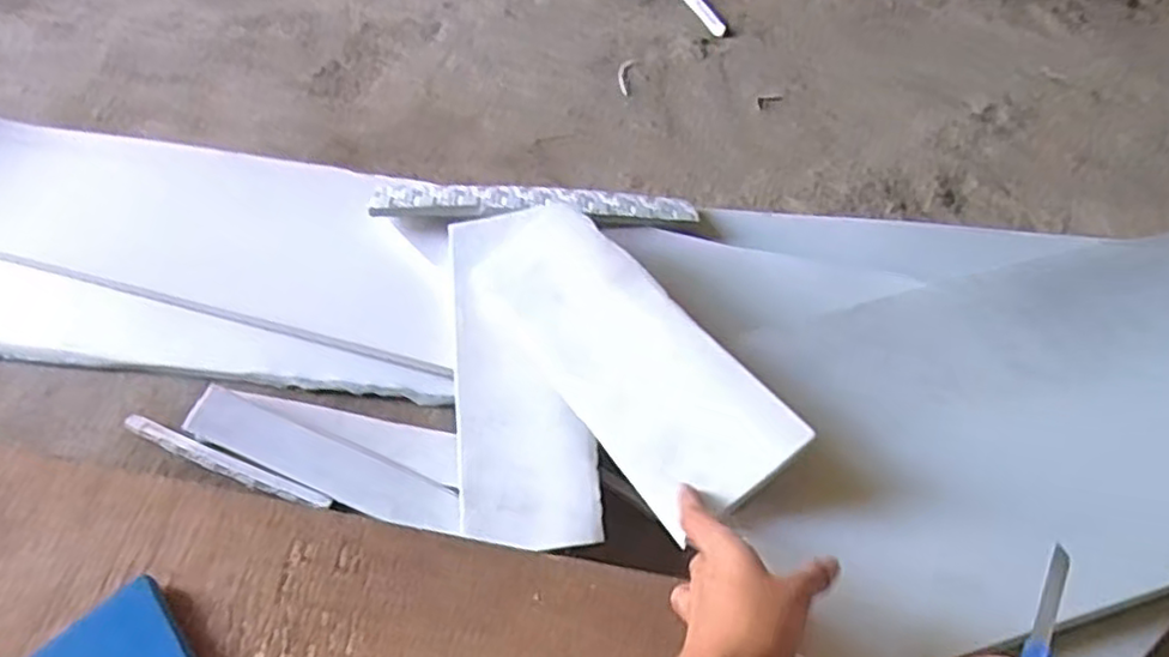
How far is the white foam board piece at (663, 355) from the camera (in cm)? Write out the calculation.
Edge pixels: (514, 212), (756, 487)
True size ≈ 26.1 cm
Size in pixels = √((756 − 514)² + (487 − 212)²) = 366 px
Focal length ≈ 780 px
Depth = focal length × true size / size in pixels = 780 × 26.1 / 366 = 55.6 cm
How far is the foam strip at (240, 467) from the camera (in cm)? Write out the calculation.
Edge pixels: (124, 421), (327, 508)
True size ≈ 17.1 cm
Size in pixels = √((327 − 124)² + (508 − 421)²) = 221 px
Depth = focal length × true size / size in pixels = 780 × 17.1 / 221 = 60.4 cm
